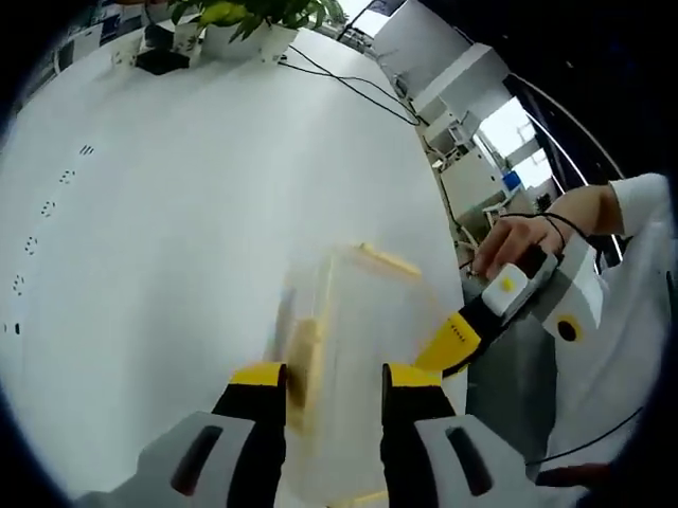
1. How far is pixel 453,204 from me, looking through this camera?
227.9 centimetres
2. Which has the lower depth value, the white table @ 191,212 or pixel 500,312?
pixel 500,312
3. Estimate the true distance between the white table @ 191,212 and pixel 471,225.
265.5 centimetres
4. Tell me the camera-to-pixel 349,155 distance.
31.8 centimetres
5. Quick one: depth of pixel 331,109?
36.0 centimetres
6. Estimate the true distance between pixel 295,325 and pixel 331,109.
39.1 centimetres
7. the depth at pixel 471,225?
219.7 centimetres
